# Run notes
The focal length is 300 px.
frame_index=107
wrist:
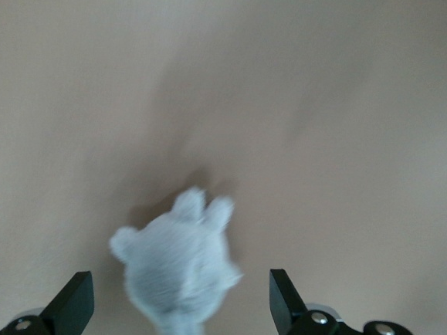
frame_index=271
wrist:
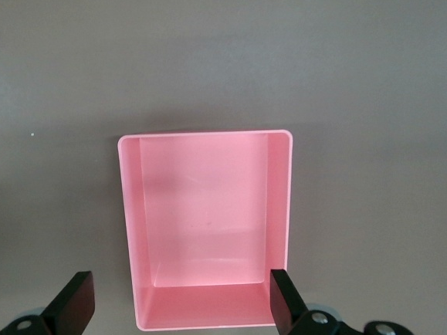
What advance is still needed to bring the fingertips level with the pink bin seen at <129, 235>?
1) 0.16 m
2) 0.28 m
2
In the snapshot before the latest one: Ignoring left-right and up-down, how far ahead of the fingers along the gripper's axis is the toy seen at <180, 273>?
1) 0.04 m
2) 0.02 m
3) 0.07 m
1
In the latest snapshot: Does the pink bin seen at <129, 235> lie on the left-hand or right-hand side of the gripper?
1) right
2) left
2
